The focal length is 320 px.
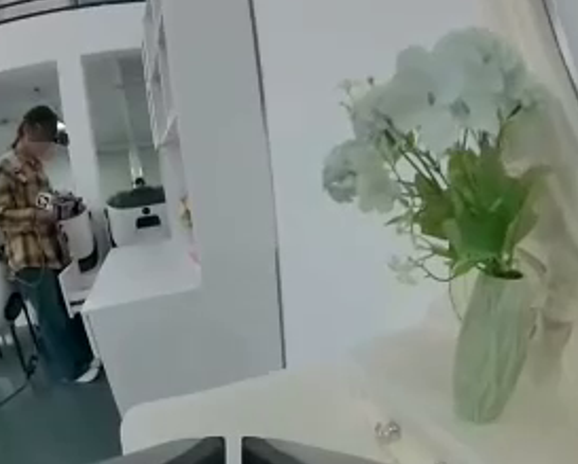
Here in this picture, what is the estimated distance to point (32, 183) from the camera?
52.92 inches

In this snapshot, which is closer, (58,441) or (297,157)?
(297,157)

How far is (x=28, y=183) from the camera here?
1.32m

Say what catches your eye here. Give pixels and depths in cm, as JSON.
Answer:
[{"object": "person", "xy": [30, 259], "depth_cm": 125.9}]

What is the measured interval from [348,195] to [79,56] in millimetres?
3225

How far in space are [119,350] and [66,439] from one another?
0.83m

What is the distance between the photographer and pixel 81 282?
143.2cm

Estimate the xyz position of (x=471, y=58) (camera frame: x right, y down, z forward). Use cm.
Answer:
(9.9, -9.4, 15.8)

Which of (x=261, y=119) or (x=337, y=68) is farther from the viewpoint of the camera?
(x=261, y=119)

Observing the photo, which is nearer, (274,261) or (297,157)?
(297,157)

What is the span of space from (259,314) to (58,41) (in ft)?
10.00

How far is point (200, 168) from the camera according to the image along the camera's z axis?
865 millimetres

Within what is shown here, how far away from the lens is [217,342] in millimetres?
955

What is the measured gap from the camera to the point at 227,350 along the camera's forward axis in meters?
0.97

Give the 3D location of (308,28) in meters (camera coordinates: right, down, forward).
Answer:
(0.047, -0.400, 0.596)

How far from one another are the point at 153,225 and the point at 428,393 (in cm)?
210.8

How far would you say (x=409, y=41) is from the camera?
378mm

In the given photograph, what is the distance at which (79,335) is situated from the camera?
60.79 inches
